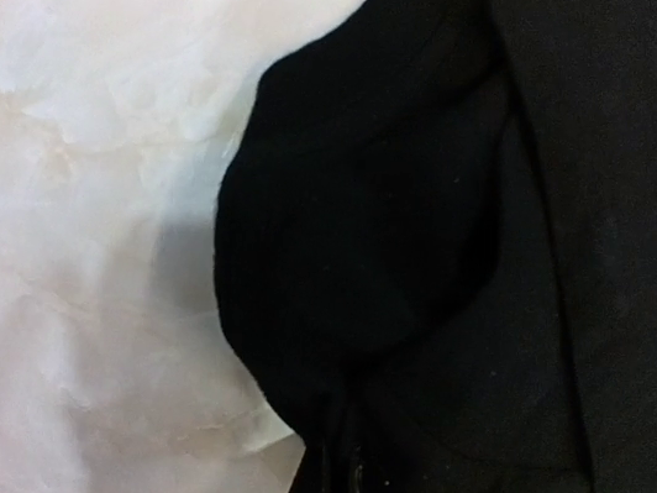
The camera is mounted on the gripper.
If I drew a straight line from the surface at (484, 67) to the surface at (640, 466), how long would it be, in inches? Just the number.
5.4

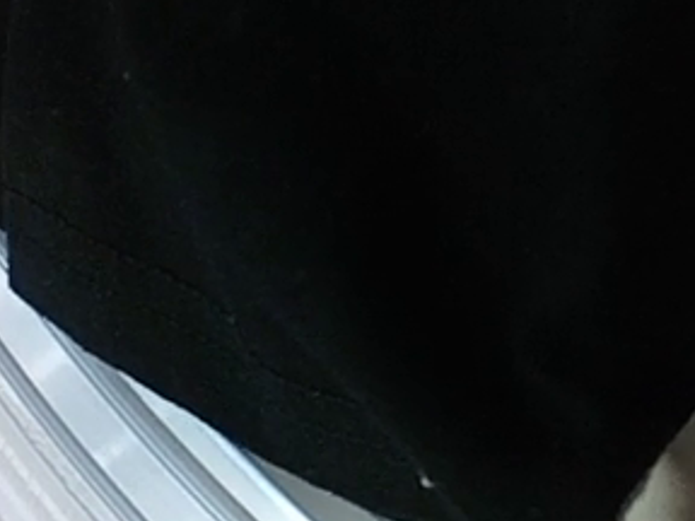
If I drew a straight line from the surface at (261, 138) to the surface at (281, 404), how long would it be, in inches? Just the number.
1.7

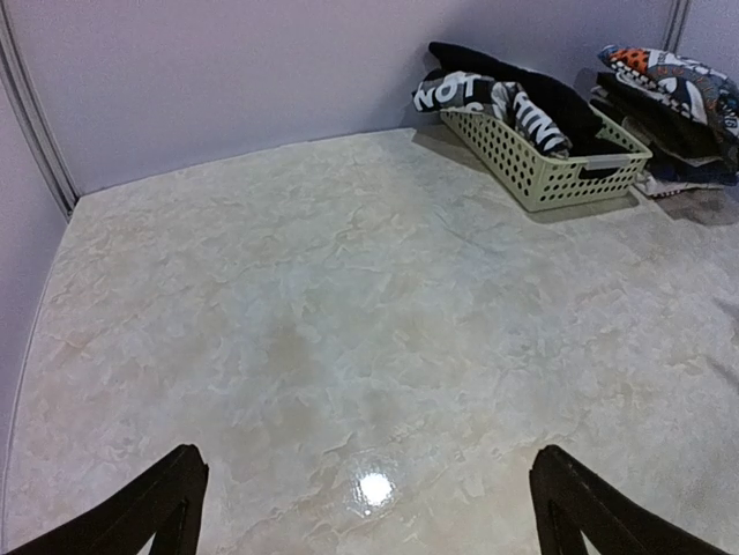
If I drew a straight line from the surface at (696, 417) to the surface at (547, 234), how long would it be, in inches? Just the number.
10.4

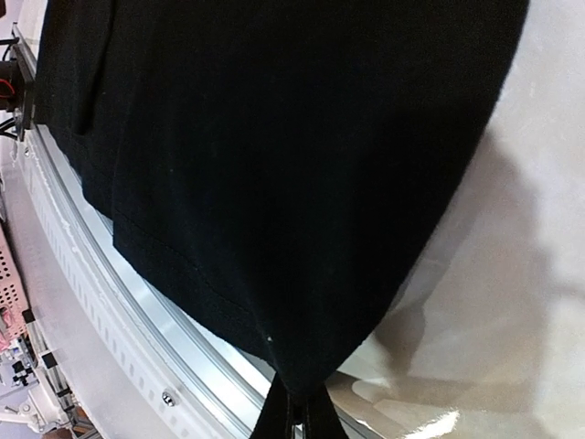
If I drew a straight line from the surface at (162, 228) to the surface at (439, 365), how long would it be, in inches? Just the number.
4.3

